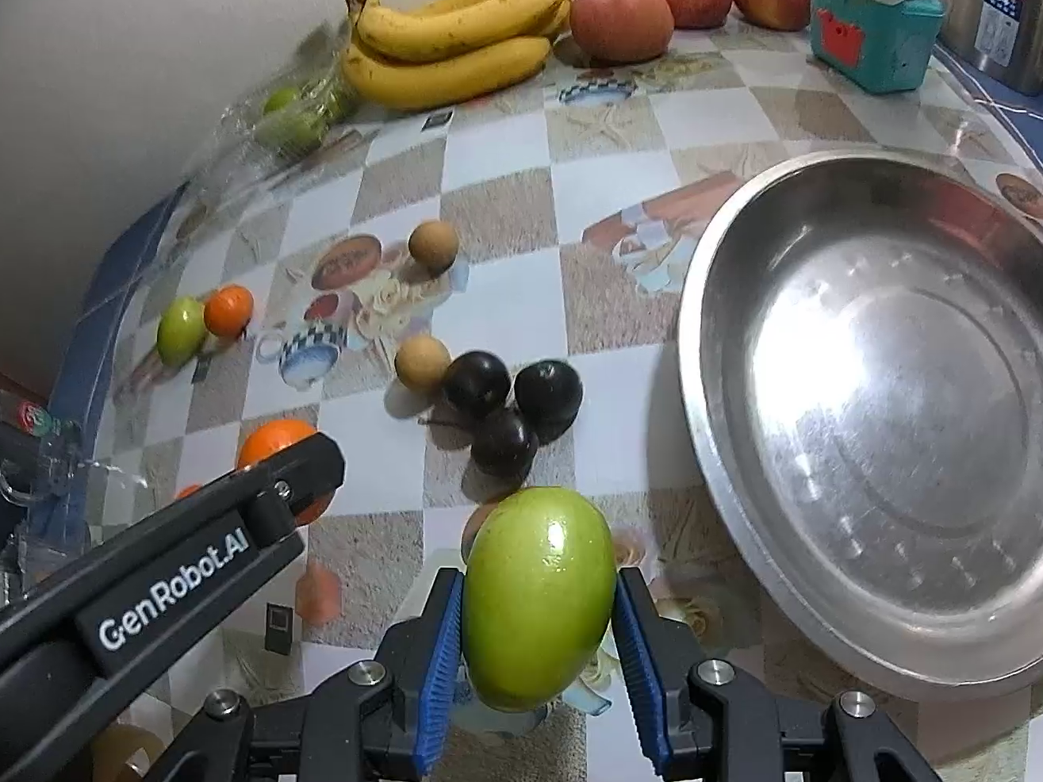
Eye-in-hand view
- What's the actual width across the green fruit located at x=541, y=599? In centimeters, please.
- Approximately 3.5 cm
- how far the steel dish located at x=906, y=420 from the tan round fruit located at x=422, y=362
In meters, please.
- Approximately 0.206 m
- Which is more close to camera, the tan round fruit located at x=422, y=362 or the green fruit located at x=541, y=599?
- The green fruit
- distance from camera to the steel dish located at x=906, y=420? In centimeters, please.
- Approximately 15.5 cm
